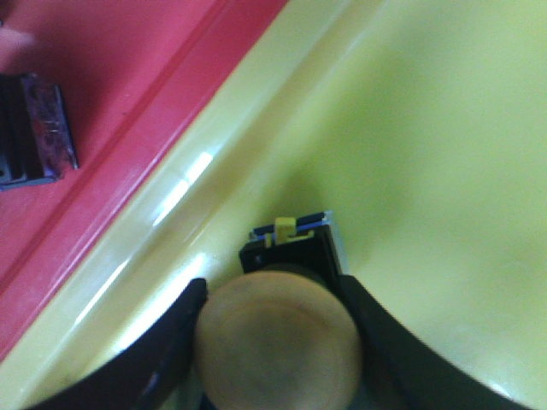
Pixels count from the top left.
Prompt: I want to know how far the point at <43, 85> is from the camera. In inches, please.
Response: Approximately 5.8 inches.

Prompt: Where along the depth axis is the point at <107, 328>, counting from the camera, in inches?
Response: Approximately 6.3 inches.

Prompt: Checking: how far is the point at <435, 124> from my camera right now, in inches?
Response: Approximately 6.3 inches.

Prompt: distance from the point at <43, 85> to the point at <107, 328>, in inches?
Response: Approximately 3.6 inches.

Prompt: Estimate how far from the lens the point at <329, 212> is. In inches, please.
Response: Approximately 6.5 inches.

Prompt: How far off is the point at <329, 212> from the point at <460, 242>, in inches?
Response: Approximately 2.1 inches.

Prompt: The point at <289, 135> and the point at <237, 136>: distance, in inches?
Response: Approximately 1.2 inches.

